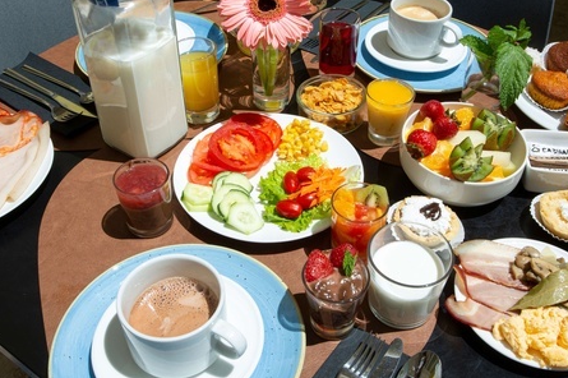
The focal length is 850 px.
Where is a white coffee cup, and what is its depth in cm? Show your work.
Position in the image: (189, 342)
Edges: (147, 261), (203, 370)
Span in the image = √((203 − 147)² + (370 − 261)²) = 123 px
True span ≈ 11.5 cm
Distance from the camera = focal length × true span ÷ span in the image = 850 × 11.5 ÷ 123 = 79.5 cm
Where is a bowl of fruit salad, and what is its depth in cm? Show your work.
Position in the image: (462, 153)
Edges: (402, 137), (523, 169)
Span in the image = √((523 − 402)² + (169 − 137)²) = 125 px
True span ≈ 14.9 cm
Distance from the camera = focal length × true span ÷ span in the image = 850 × 14.9 ÷ 125 = 101.3 cm
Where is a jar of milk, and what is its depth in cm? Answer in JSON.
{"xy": [129, 46], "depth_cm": 96.4}
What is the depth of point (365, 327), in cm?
88.0
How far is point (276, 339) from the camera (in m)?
0.85
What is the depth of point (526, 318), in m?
0.86
